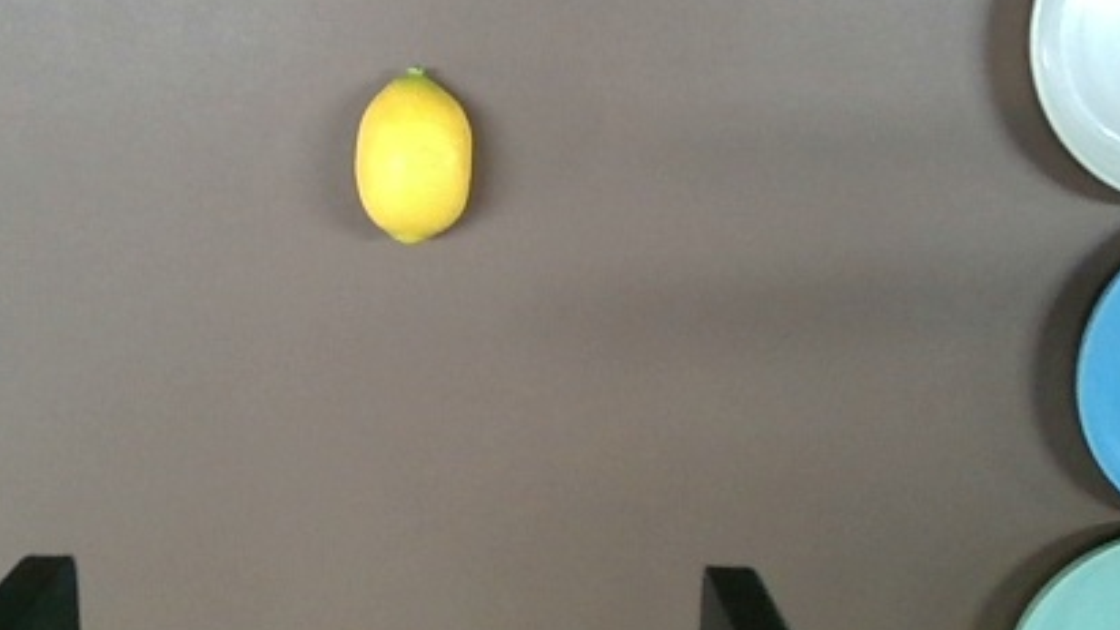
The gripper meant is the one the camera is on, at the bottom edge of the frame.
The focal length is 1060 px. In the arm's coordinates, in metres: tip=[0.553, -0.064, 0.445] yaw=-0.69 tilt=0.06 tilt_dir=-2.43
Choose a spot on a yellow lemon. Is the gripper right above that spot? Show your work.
Yellow lemon: at (410, 156)
Where the gripper would land: (446, 226)
Error right in the image ≈ -0.017 m
Error up in the image ≈ 0.039 m
Image right, in the arm's axes = (cos(yaw), sin(yaw)) = (cos(-0.69), sin(-0.69)) = (0.771, -0.637)
Image up, in the arm's axes = (-sin(yaw), cos(yaw)) = (0.637, 0.771)
Move = error right × image right + error up × image up = -0.017 × (0.771, -0.637) + 0.039 × (0.637, 0.771) = (0.012, 0.041) m
New position = tip + move = (0.553, -0.064) + (0.012, 0.041) = (0.565, -0.023) m
Distance to move = √(0.012² + 0.041²) = 0.043 m
Lined up (within 0.02 m)? 0.043 ≥ 0.02, so no
